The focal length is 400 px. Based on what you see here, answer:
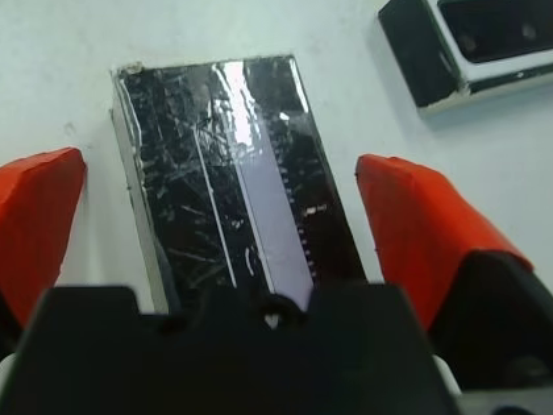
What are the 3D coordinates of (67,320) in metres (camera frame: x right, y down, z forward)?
(-0.030, 0.016, 0.053)

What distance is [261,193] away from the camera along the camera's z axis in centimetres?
12.7

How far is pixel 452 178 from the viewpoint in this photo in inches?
8.30

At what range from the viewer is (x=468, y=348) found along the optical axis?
87 mm

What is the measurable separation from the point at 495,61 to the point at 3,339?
230mm

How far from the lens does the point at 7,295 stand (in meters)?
0.077

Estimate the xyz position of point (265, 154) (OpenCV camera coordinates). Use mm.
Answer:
(-4, -17, 130)

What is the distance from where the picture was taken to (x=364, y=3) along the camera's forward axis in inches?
8.46

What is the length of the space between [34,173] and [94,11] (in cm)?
10.3

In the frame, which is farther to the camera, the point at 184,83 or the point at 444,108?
the point at 444,108

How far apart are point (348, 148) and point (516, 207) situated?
98 mm

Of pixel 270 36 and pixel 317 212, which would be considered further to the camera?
pixel 270 36

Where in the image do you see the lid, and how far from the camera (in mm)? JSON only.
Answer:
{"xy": [233, 170], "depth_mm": 125}

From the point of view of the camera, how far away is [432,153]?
21.0 cm

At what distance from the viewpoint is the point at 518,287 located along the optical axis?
7.6 cm

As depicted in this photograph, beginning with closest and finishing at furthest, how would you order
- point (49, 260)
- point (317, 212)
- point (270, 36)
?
point (49, 260) < point (317, 212) < point (270, 36)

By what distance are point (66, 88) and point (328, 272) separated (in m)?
0.123

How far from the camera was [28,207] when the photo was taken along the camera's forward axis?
0.088 meters
